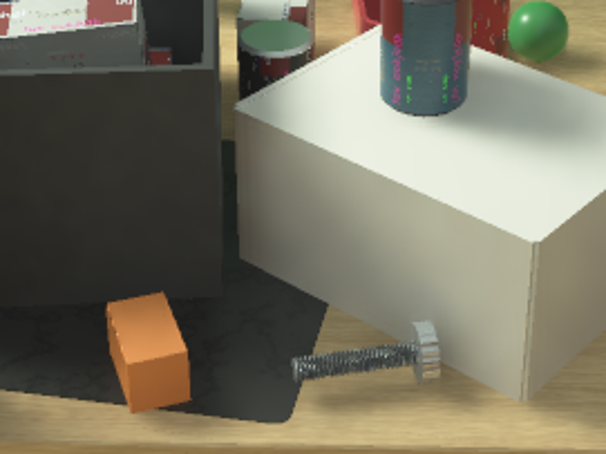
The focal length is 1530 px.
camera range to the ball at (537, 32): 1.61 m
Euclidean distance the bolt at (379, 358) to the ball at (537, 32): 0.55 m
larger camera distance the bolt at (379, 358) or the surface at (334, 34): the surface at (334, 34)
measured depth of the surface at (63, 278): 1.30 m
the surface at (121, 356) camera distance: 1.19 m
the surface at (347, 265) / the can at (425, 39) distance: 0.20 m
